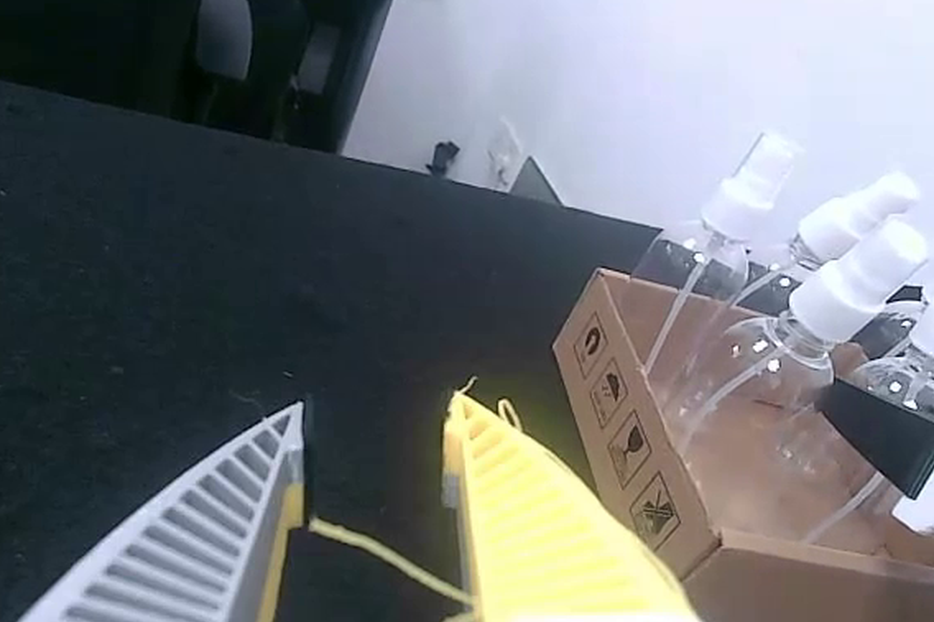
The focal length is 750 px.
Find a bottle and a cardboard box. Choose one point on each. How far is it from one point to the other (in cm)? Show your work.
Bottle: at (699, 257), depth ≈ 30.7 cm
Cardboard box: at (762, 589), depth ≈ 25.3 cm
Gap in the image plane ≈ 11.5 cm
Depth gap = 30.7 − 25.3 = 5.4 cm
Straight-line distance = √(gap in the image plane² + depth gap²) = √(11.5² + 5.4²) = 12.7 cm
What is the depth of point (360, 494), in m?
0.269
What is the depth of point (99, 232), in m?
0.327
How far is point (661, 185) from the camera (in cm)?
113.7
